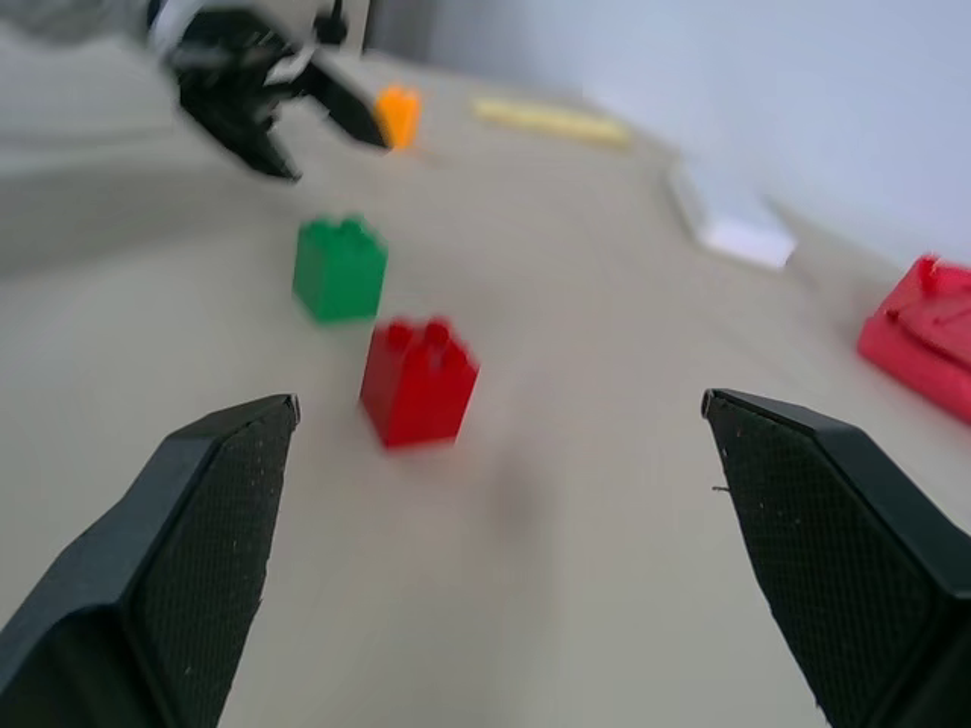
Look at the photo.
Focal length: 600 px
Reading the image line by line, starting at the top like a page of text, which of the green brick seen at 342,258 or the red cube seen at 419,372 comes earlier? -> The green brick.
In OpenGL-style texture coordinates with v = 0 at the bottom of the image, which has the greater v, the red cube seen at 419,372 or the green brick seen at 342,258? -> The green brick.
